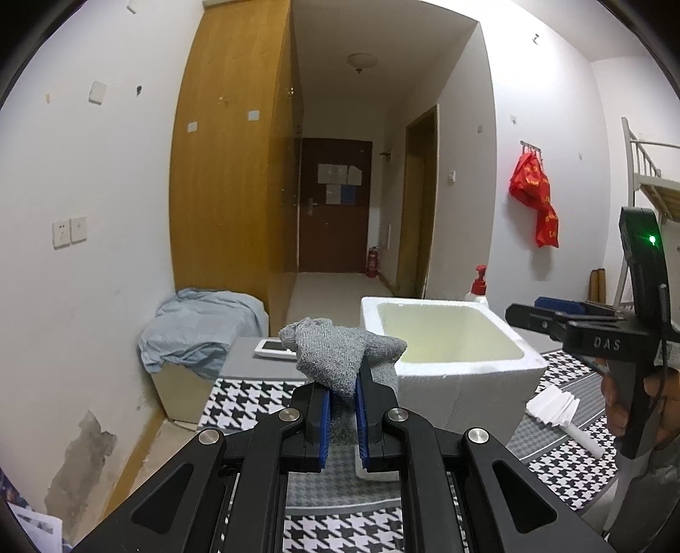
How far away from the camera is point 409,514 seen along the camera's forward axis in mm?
44

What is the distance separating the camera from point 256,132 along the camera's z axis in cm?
111.4

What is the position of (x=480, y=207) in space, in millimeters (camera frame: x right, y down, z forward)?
(869, -553, 1412)

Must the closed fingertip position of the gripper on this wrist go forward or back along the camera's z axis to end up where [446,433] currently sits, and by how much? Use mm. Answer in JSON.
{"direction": "back", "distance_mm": 59}

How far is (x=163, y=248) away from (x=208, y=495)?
4.917ft

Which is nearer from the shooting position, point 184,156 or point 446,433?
point 446,433

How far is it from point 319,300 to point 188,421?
79.94 inches

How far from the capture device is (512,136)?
1117 mm

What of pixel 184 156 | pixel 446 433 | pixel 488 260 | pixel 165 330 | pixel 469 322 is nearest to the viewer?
pixel 446 433

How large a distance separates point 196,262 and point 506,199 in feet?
6.045

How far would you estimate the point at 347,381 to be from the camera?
9.4cm

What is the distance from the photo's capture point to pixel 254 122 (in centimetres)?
109.3

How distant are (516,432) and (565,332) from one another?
269 millimetres

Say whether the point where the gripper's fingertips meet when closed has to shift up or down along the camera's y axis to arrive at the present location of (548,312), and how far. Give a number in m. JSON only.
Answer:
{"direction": "up", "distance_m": 0.023}

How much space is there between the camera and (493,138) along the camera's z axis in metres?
1.161

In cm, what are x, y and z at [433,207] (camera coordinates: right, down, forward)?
(80.2, -77.1, 210.0)

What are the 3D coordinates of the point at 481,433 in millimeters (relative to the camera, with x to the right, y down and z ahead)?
(43, 42, 64)

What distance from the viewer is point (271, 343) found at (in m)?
0.501

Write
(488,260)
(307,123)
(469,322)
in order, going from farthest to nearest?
(307,123) → (488,260) → (469,322)

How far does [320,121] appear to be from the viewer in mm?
3248

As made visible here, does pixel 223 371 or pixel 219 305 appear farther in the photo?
pixel 219 305

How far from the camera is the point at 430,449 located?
6.1cm

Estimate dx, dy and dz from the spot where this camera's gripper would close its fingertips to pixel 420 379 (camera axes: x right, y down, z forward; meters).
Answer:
(0.060, 0.029, 0.055)

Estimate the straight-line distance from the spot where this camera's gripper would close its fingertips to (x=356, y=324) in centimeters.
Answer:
226.2

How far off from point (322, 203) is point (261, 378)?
3589 mm

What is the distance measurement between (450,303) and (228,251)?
1271 mm

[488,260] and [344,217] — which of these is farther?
[344,217]
